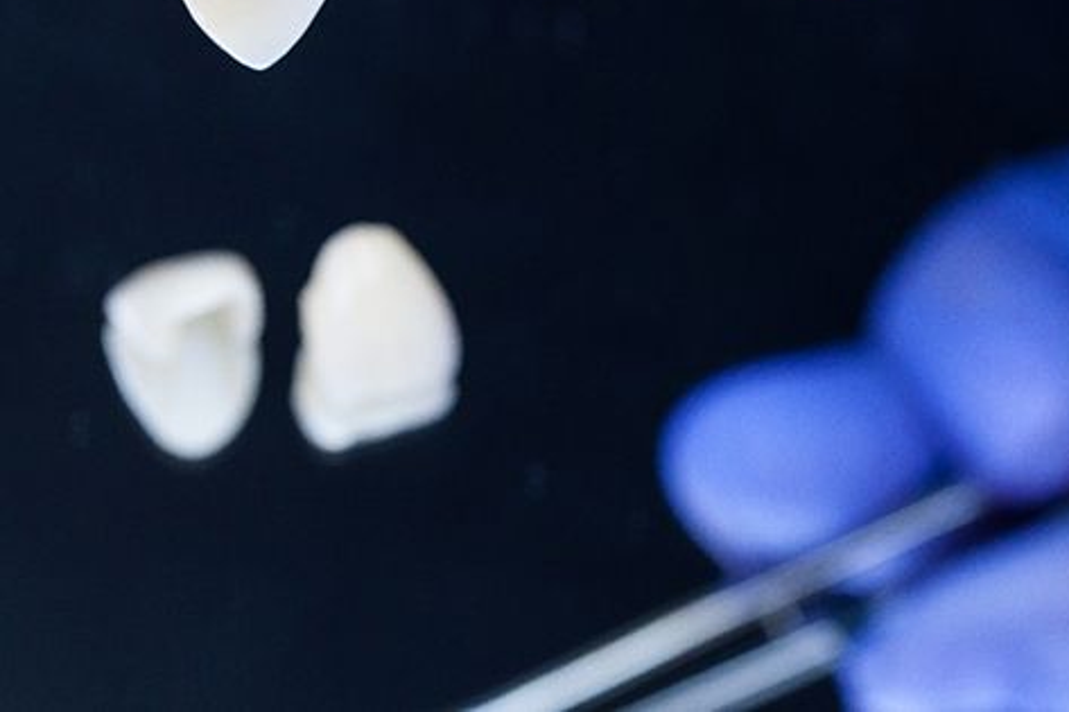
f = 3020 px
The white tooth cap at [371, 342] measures 0.9 cm across.
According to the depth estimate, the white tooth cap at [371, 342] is 17.1 cm from the camera.
